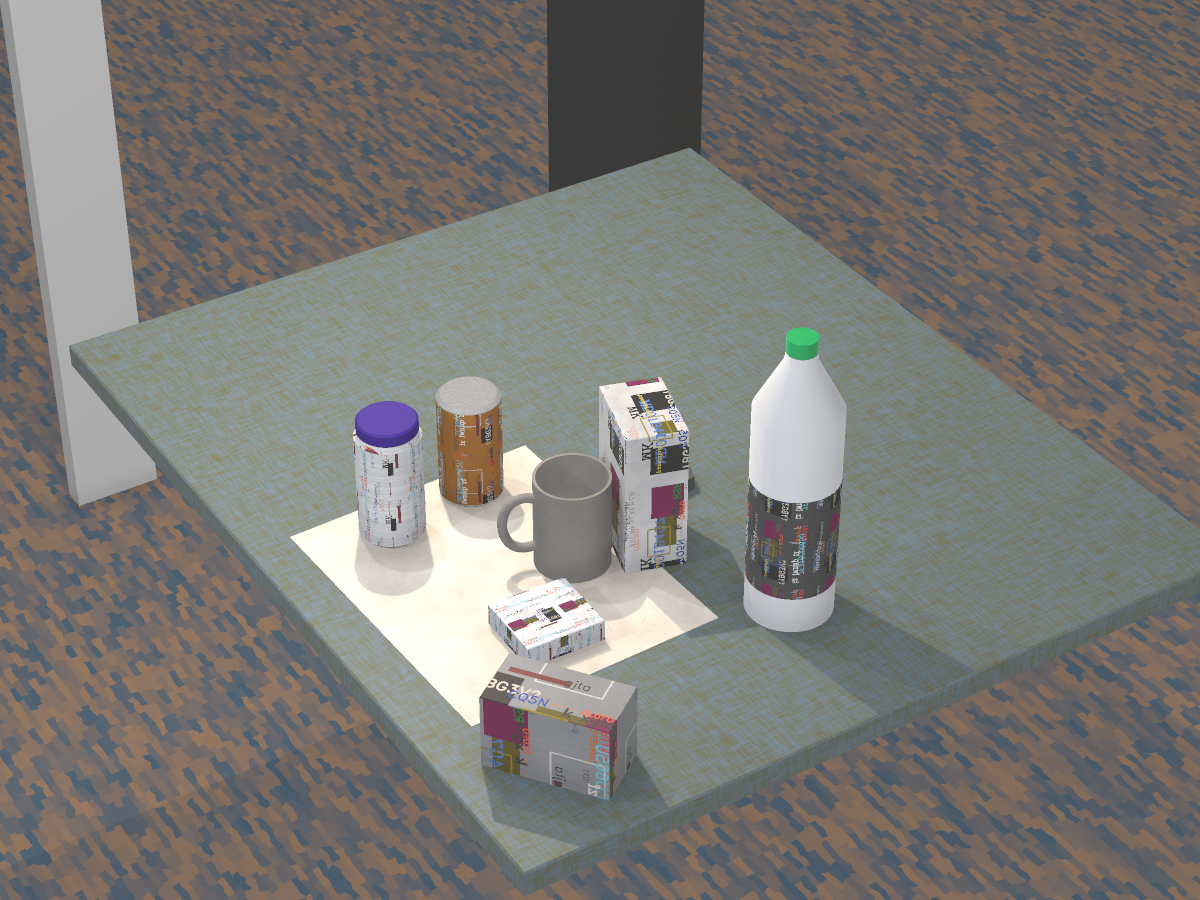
What's the depth to the box seen at (645,473)? Answer: ~8.6 feet
Find the depth of the can seen at (469,441). Answer: ~8.9 feet
What's the depth to the point at (547,508)? Answer: ~8.6 feet
Find the depth of the point at (1035,200). Answer: ~16.6 feet
At what distance from the camera does the point at (364,417) appear? Answer: ~8.7 feet
Distance between the can seen at (469,441) and the box seen at (645,473) please Answer: ~0.7 feet
